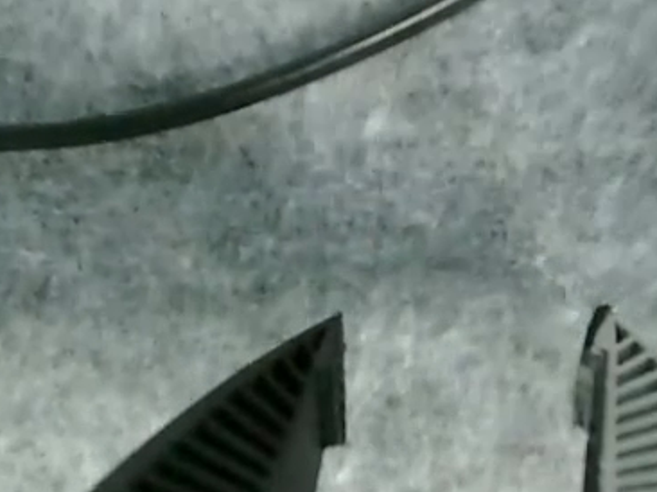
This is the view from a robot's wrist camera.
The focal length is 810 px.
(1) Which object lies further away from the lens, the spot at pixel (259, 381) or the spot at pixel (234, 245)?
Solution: The spot at pixel (234, 245).
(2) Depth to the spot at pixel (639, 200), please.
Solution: 5.2 in.
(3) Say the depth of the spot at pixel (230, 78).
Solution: 5.4 in.
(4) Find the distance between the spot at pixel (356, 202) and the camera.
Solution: 5.4 in.
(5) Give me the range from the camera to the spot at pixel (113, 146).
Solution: 5.5 in.
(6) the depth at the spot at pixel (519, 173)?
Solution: 5.3 in.
